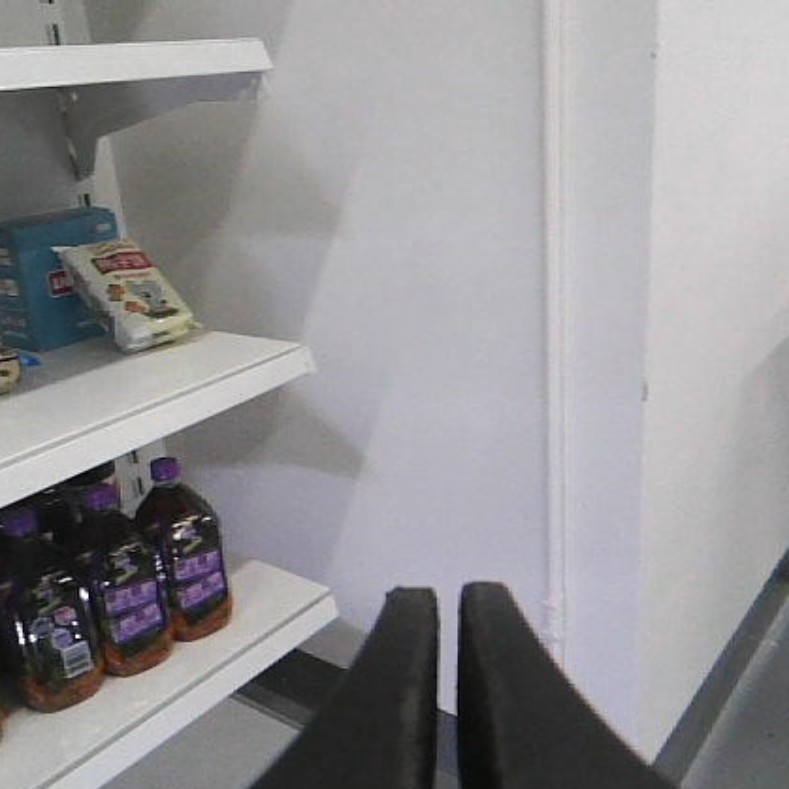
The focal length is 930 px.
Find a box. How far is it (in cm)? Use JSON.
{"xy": [42, 315], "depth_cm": 105.7}
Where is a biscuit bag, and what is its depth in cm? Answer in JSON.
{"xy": [117, 281], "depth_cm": 103.9}
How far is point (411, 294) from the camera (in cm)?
113.5
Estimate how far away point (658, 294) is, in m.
0.991
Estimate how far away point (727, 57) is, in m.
1.037
